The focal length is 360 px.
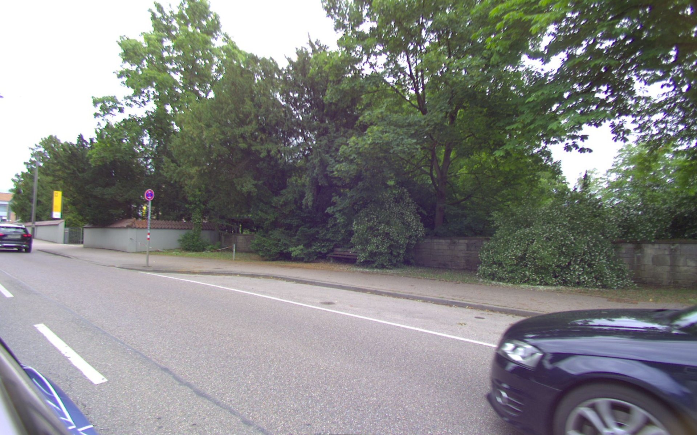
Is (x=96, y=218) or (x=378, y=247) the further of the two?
(x=96, y=218)

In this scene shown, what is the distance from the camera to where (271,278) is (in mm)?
11964

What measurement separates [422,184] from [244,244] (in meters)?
13.3

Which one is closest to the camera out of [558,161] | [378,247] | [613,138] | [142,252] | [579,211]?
[579,211]

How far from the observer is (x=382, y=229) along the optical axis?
1357 cm

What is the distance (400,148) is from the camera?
10184mm

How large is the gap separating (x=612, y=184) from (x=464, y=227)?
1848 inches

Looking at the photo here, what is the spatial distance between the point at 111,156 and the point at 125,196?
281cm

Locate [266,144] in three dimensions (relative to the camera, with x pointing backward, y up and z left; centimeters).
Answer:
(-1613, 311, 342)

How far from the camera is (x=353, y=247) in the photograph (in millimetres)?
17376

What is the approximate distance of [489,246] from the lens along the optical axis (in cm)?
1166

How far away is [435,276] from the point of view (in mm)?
12101

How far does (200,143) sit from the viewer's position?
14.9 meters

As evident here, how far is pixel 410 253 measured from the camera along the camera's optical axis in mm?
16077

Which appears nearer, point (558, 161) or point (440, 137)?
point (440, 137)

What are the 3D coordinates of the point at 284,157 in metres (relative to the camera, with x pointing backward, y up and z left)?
(-18.11, 2.85, 2.95)

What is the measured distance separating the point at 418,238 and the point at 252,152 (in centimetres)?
909

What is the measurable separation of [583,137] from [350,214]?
7831 millimetres

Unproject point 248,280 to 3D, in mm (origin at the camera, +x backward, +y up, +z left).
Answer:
(-11509, -1979, 3008)

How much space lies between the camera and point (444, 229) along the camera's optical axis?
15.0m

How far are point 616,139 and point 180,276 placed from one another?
14.5 meters

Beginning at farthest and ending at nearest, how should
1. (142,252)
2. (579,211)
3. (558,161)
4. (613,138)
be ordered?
(142,252) > (558,161) > (613,138) > (579,211)

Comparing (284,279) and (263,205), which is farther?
(263,205)
